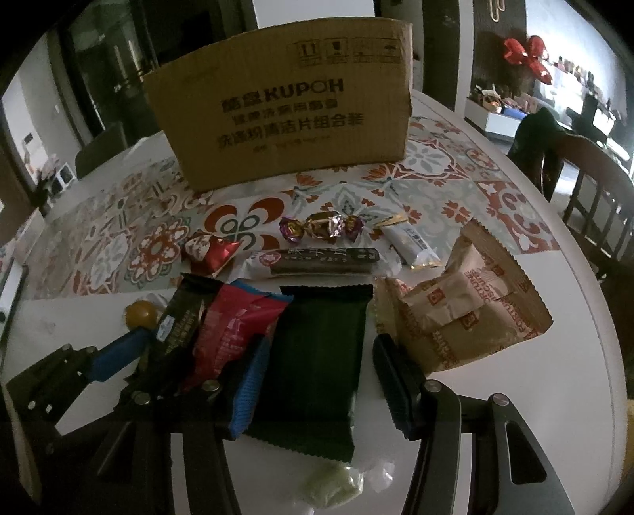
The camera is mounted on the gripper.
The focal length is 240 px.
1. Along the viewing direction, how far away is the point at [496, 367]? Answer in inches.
4.1 inches
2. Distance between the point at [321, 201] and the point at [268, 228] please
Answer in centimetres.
5.0 centimetres
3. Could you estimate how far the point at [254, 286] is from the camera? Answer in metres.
0.154 metres
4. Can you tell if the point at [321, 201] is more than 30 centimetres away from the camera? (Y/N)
N
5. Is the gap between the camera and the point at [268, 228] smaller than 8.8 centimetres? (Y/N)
N
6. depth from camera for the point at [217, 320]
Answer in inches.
4.5 inches
